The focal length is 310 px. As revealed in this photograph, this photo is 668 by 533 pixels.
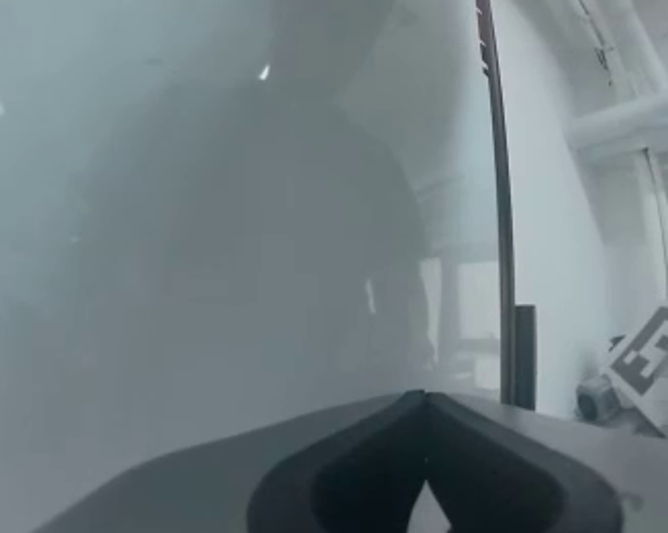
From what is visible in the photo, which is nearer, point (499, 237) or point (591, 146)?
point (499, 237)

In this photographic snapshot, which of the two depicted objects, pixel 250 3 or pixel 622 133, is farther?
pixel 622 133

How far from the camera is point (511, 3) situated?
93.0cm

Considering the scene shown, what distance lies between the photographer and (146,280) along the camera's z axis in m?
0.12

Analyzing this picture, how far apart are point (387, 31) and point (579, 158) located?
1513mm

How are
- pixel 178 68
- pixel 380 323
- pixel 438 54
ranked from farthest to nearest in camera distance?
pixel 438 54 > pixel 380 323 > pixel 178 68

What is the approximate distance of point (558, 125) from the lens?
1013 millimetres

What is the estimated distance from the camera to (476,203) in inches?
8.64

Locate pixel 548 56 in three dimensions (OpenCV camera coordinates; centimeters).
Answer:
(99.9, -105.8, 106.6)

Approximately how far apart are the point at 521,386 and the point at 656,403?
0.466ft

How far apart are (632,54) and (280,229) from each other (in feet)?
6.06

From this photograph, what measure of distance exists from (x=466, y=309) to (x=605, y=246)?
1.68m

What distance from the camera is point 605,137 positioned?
0.93m

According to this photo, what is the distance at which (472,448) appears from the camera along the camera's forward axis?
0.08 metres

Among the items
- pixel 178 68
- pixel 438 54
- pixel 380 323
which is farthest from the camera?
pixel 438 54

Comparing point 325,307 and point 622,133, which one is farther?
point 622,133

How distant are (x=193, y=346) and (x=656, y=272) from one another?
1.73 m

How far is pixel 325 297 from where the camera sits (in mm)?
156

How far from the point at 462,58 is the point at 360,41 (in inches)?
4.89

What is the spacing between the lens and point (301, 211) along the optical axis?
15.3 cm

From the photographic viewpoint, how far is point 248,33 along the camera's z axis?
140 mm

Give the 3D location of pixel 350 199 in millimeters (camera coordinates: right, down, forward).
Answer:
(8, -36, 166)

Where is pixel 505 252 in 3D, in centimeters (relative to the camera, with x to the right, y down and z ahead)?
(14.3, -1.1, 23.2)
